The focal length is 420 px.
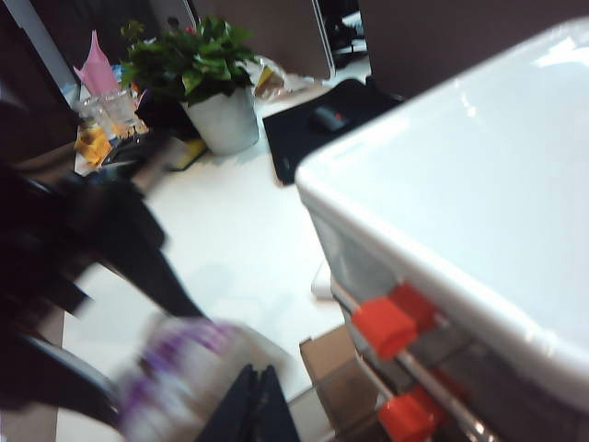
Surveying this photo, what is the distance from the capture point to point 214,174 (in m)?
0.865

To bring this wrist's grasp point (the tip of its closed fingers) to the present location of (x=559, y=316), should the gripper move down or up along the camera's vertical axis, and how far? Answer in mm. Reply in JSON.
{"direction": "up", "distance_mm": 19}

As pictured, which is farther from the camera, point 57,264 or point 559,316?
point 57,264

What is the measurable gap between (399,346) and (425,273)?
3.2cm

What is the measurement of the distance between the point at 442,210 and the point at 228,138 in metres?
0.829

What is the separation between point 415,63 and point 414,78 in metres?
0.032

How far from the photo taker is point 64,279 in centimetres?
17.0

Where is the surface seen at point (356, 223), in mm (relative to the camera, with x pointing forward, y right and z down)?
(123, 17, 1)

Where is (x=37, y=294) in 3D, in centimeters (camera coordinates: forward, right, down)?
(16.5, -10.3, 2.9)

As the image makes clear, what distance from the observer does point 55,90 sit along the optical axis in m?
1.998

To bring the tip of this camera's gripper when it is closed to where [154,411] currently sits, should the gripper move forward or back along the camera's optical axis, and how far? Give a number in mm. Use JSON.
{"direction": "forward", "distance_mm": 37}

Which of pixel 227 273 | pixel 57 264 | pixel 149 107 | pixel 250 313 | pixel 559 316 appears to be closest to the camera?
pixel 559 316

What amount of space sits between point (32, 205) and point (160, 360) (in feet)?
0.278

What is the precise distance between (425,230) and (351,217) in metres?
0.024

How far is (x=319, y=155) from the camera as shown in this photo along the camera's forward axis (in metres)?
0.166

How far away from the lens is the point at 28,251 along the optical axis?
0.161m

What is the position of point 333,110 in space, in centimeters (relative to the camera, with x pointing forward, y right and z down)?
(82.3, 6.7, -21.4)

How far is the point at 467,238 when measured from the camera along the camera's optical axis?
103mm

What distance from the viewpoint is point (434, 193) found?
12.3cm

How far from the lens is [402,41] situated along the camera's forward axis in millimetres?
762

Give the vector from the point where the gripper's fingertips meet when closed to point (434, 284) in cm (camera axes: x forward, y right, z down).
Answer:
(0.1, 4.0, -2.2)

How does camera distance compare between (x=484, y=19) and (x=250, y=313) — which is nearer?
(x=250, y=313)

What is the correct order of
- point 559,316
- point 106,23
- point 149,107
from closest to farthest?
point 559,316
point 149,107
point 106,23

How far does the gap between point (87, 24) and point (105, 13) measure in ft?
0.509

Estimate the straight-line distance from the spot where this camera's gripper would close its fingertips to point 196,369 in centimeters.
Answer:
4.9

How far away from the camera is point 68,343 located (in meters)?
0.537
